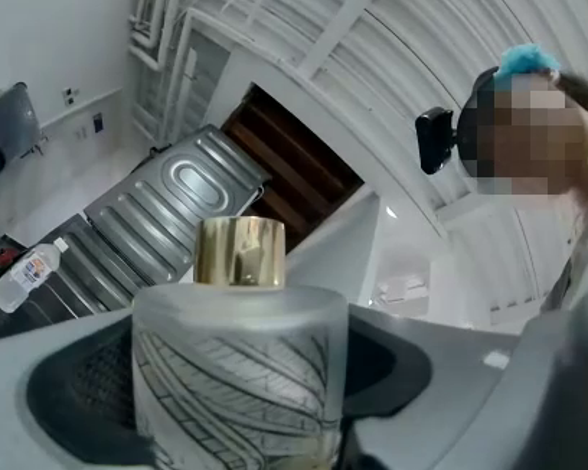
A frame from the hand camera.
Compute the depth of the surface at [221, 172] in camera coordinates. 102 centimeters from the camera.
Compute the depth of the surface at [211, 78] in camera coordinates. 169 centimeters from the camera.
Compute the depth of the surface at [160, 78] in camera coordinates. 157 centimeters from the camera.
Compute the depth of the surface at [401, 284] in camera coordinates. 245 centimeters from the camera.
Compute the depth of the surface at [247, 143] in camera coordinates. 178 centimeters from the camera.
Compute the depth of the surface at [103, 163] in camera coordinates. 225 centimeters from the camera.
